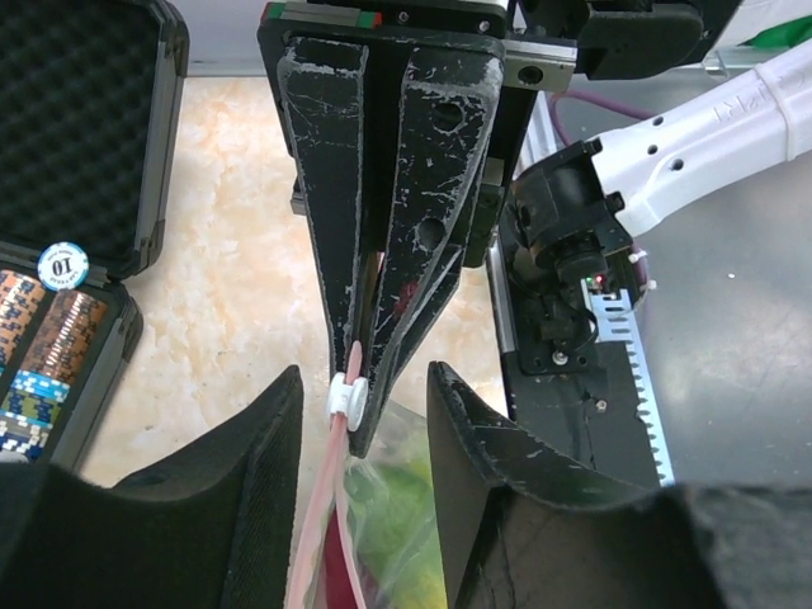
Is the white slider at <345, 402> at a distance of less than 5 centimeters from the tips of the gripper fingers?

yep

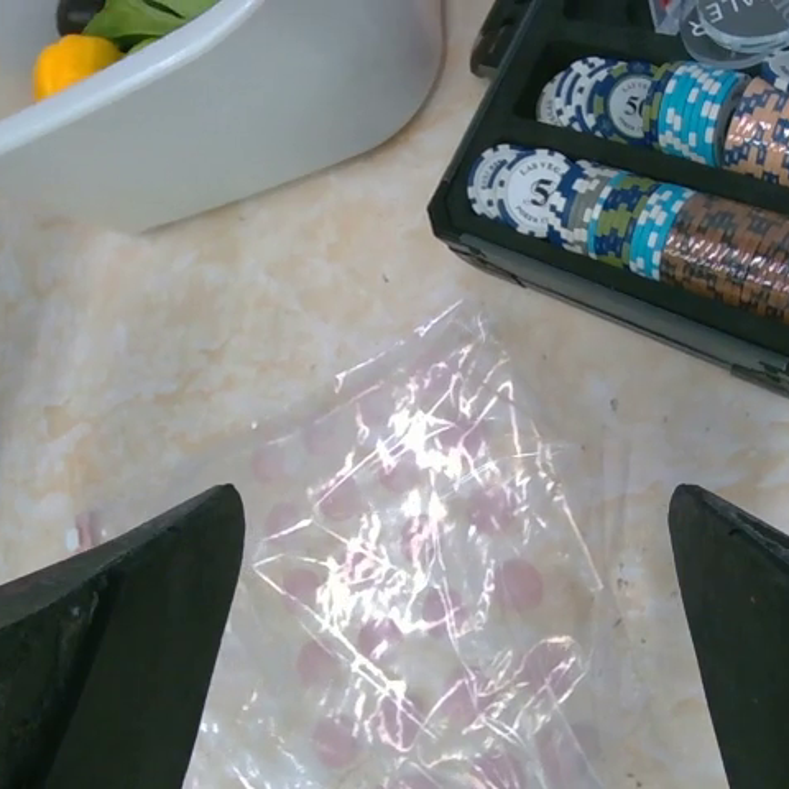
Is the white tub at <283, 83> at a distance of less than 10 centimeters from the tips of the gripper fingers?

nope

